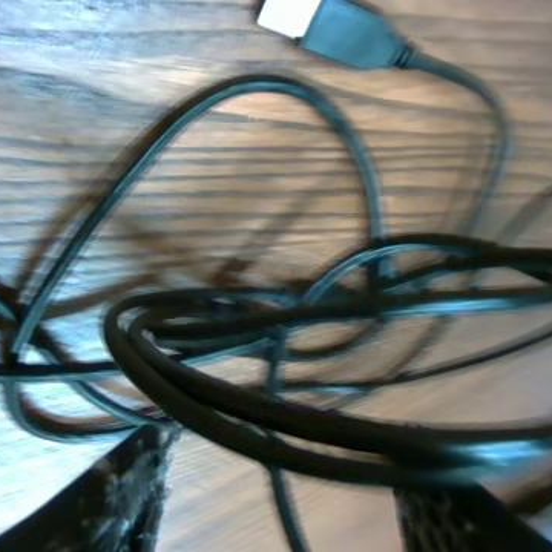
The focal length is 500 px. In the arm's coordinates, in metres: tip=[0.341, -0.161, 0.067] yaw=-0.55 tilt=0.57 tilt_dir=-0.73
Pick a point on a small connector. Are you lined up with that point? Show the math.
Small connector: at (341, 29)
Going straight down, the gripper lands at: (149, 273)
Offset right in the picture ≈ 0.057 m
Offset up in the picture ≈ 0.066 m
Picture right, in the arm's axes = (cos(yaw), sin(yaw)) = (cos(-0.55), sin(-0.55)) = (0.853, -0.523)
Picture up, in the arm's axes = (-sin(yaw), cos(yaw)) = (0.523, 0.853)
Move = offset right × picture right + offset up × picture up = 0.057 × (0.853, -0.523) + 0.066 × (0.523, 0.853) = (0.083, 0.026) m
New position = tip + move = (0.341, -0.161) + (0.083, 0.026) = (0.424, -0.135) m
Length of the move = √(0.083² + 0.026²) = 0.087 m
Lined up (within 0.02 m)? 0.087 ≥ 0.02, so no
